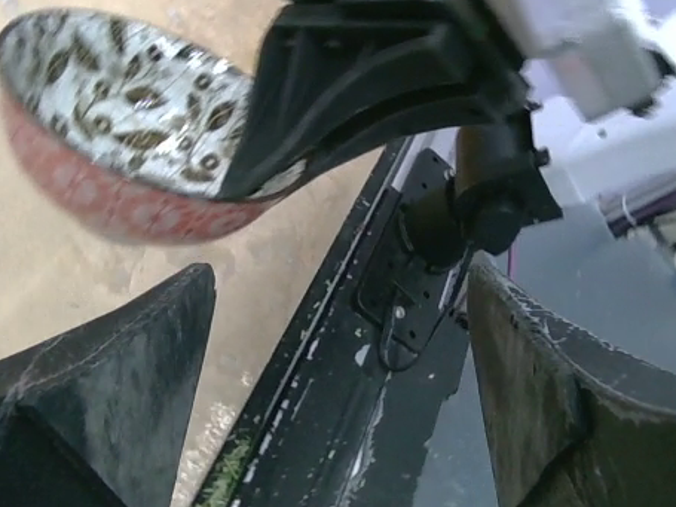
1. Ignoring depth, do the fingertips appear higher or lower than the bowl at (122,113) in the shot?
lower
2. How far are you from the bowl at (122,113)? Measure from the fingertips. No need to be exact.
16 cm
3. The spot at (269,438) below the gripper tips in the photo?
yes
